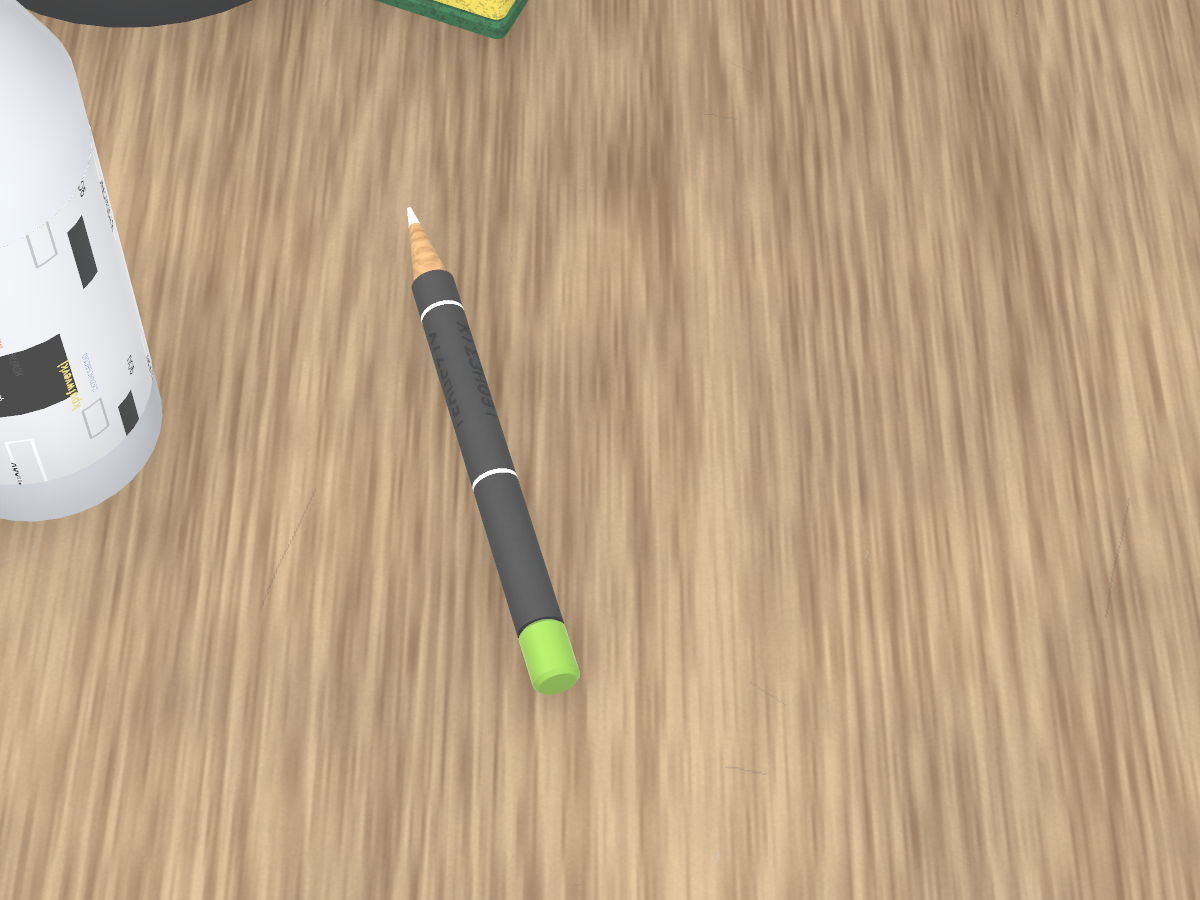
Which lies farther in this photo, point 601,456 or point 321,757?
point 601,456

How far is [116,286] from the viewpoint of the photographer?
440 millimetres

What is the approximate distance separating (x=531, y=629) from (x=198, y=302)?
0.12 meters

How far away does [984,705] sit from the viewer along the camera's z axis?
1.482ft

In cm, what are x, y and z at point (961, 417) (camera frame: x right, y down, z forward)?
(8.3, -0.8, 49.4)

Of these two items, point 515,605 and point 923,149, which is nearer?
point 515,605

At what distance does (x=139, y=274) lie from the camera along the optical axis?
0.51 meters

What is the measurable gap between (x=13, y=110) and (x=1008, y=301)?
0.24m

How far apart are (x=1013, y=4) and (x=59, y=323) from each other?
0.28 metres

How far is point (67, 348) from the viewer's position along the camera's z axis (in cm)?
43.3

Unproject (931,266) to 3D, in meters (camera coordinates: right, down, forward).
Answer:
(0.080, -0.045, 0.519)

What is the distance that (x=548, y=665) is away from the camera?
1.456 feet

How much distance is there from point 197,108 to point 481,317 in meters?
0.10

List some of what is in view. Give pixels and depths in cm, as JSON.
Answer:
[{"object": "pen", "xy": [491, 472], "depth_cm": 47.0}]

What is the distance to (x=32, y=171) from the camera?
15.47 inches

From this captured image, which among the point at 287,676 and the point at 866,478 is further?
the point at 866,478

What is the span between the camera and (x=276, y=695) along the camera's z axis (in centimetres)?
45.0

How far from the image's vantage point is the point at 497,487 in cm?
46.8
